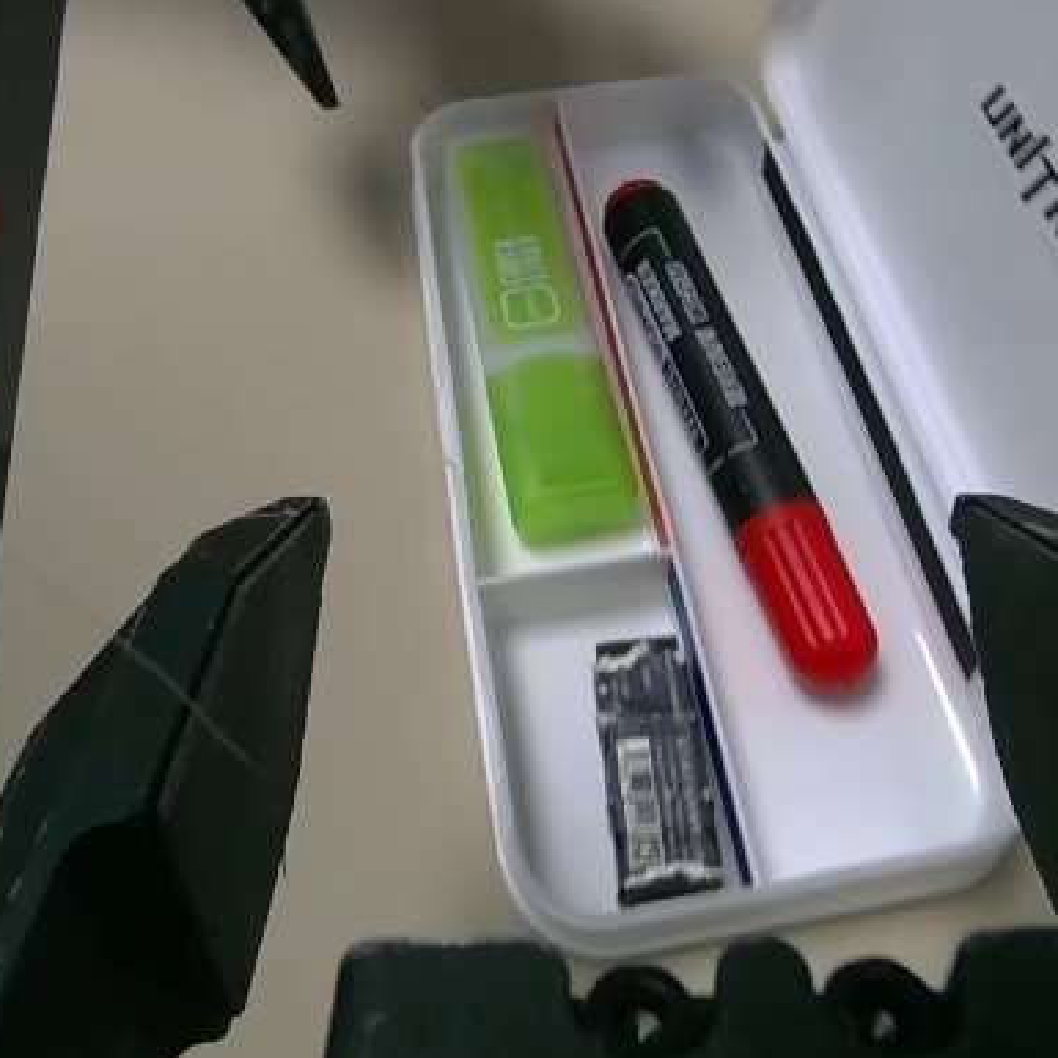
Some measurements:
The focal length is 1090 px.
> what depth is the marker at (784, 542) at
around 19.4cm
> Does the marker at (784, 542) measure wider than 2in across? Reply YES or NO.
NO
